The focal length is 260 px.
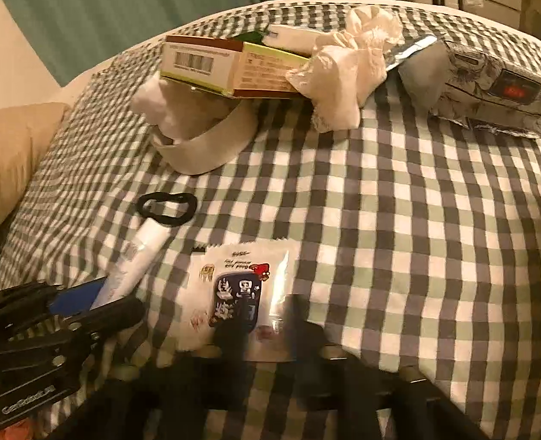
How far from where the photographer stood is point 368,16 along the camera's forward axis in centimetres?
12.0

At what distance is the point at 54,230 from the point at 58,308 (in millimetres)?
134

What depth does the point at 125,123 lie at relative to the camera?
0.890 ft

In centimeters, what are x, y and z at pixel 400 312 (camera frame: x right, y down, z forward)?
(5.9, 4.1, 10.3)

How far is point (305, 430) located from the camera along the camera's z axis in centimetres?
8.9

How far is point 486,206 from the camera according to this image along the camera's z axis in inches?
4.45

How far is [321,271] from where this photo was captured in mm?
124

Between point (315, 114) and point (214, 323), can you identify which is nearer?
point (214, 323)

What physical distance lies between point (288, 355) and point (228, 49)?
148 millimetres

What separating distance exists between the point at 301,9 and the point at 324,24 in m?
0.07

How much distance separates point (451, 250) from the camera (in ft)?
0.36

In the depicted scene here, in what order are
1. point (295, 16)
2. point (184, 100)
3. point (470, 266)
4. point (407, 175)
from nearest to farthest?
point (470, 266) < point (407, 175) < point (184, 100) < point (295, 16)

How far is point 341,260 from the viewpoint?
124 millimetres

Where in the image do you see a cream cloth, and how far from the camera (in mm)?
[346, 74], 118 mm

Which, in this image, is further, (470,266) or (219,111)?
(219,111)

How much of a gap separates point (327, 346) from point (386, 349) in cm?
3.4

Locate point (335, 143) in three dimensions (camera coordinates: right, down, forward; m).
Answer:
(0.040, -0.048, 0.157)

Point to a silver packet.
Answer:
(492, 87)

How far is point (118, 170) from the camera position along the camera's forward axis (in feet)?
0.74
